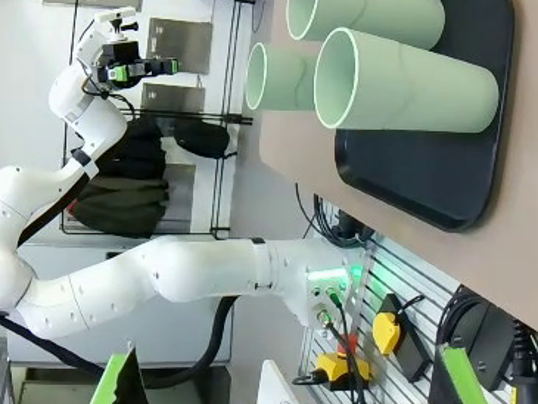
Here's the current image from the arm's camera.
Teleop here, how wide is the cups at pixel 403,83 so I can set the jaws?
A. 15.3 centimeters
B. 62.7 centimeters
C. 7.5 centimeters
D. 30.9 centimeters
C
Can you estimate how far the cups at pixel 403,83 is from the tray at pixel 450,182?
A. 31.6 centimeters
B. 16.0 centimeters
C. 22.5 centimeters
B
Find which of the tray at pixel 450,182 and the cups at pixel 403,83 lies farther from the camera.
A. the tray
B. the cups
A
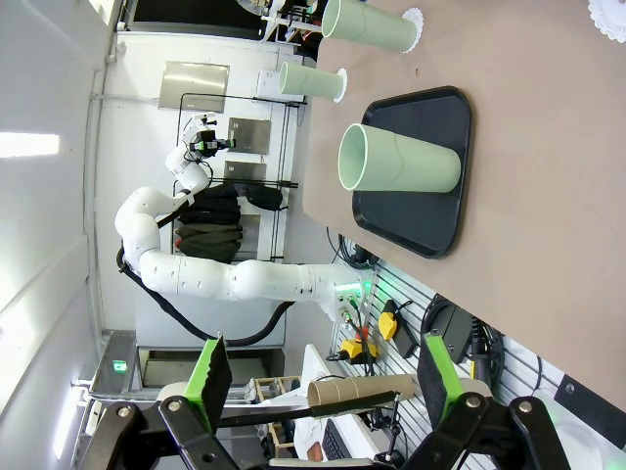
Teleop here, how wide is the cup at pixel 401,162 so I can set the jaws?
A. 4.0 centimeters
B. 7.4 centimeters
B
